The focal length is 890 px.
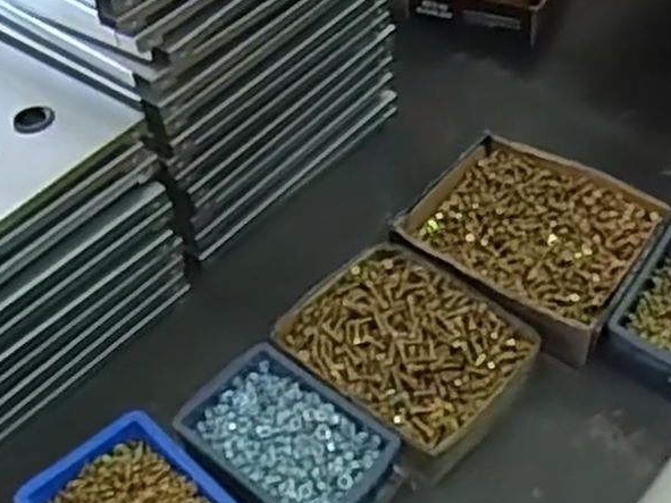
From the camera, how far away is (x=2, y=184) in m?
0.644

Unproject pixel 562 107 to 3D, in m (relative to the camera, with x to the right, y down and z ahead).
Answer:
(0.273, -0.173, 1.040)

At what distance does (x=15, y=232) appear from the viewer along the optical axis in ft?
2.112

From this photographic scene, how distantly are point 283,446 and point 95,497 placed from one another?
0.130 m

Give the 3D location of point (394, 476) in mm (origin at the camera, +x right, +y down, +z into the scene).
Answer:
(47, 168, 692)

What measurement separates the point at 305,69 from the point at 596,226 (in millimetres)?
311

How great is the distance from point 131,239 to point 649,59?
885 mm

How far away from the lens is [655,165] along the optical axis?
922 millimetres

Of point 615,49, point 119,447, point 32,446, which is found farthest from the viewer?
point 615,49

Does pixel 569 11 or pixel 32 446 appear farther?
pixel 569 11

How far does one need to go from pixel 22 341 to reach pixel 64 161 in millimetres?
138

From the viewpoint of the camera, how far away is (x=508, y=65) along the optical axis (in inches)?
42.42

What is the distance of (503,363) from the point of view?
0.713m

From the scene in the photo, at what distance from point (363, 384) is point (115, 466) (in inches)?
7.45

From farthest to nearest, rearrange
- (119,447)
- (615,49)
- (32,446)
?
(615,49), (32,446), (119,447)

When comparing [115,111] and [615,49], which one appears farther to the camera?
[615,49]

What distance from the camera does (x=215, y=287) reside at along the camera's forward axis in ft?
2.728

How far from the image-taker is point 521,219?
0.848 meters

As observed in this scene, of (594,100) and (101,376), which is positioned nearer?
(101,376)

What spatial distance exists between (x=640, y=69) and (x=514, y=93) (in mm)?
355

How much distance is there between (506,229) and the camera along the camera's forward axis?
0.843m

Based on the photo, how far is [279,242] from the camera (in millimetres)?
888

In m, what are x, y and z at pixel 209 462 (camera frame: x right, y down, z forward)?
(-0.085, 0.145, 0.651)
